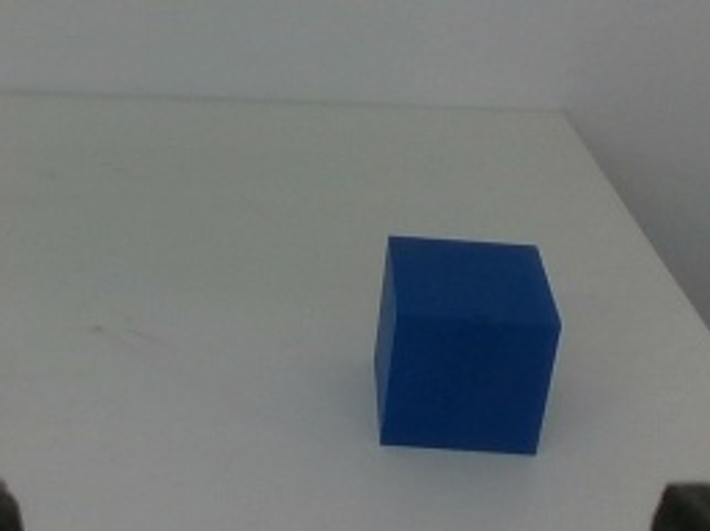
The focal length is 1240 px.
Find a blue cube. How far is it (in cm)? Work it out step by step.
Location: (463, 342)
Endpoints: (460, 451), (475, 242)
Size in pixels = sqrt((475 - 460)^2 + (451 - 242)^2) = 210 px
Actual size: about 6.8 cm
Depth = focal length * actual size / size in pixels = 1240 * 6.8 / 210 = 40.2 cm
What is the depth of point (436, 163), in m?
0.595
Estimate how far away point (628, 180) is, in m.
0.680
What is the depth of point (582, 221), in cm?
54.5
